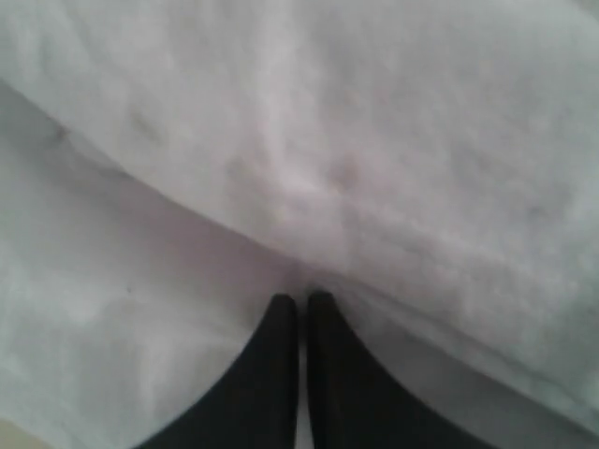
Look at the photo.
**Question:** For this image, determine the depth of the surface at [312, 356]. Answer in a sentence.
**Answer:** The range from the camera to the surface at [312, 356] is 9.4 cm.

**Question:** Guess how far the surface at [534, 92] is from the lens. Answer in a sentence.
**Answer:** The photo places the surface at [534, 92] at a depth of 10.2 cm.

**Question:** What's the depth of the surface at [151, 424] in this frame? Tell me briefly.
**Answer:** The depth of the surface at [151, 424] is 13.5 cm.

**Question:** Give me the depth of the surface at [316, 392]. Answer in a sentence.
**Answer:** From the viewpoint of this photo, the surface at [316, 392] is 7.9 cm away.

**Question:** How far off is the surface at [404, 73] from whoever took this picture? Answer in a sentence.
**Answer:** Along the camera's viewing axis, the surface at [404, 73] is 10.8 cm out.

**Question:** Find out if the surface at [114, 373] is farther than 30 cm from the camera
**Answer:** No

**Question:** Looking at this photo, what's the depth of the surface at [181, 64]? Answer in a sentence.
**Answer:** Looking through the camera, the surface at [181, 64] is about 12.3 cm away.

